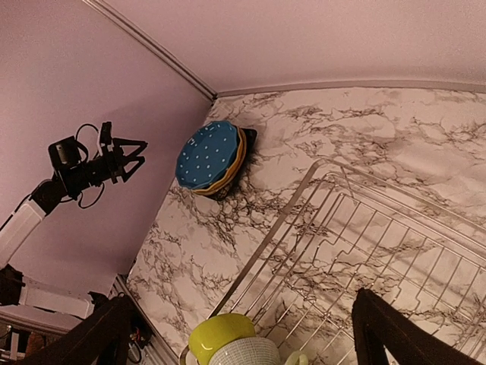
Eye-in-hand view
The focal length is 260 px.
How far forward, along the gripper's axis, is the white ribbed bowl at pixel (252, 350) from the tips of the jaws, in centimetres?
11
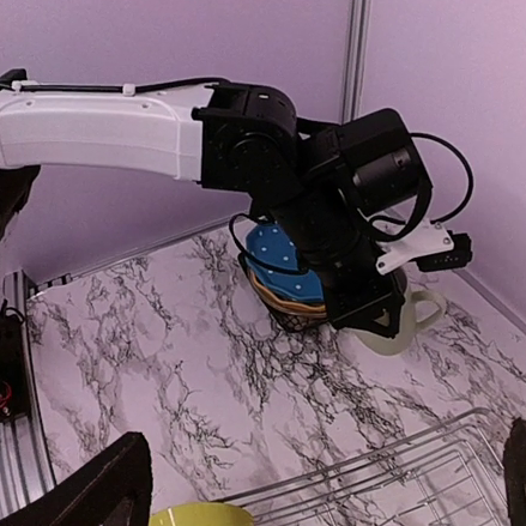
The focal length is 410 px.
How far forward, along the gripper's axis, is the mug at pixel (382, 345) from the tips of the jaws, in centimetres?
29
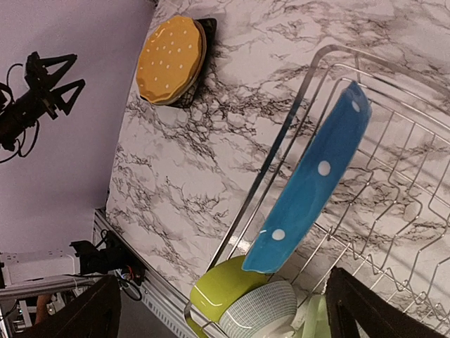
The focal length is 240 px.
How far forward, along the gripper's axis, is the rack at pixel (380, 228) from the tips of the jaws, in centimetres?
13
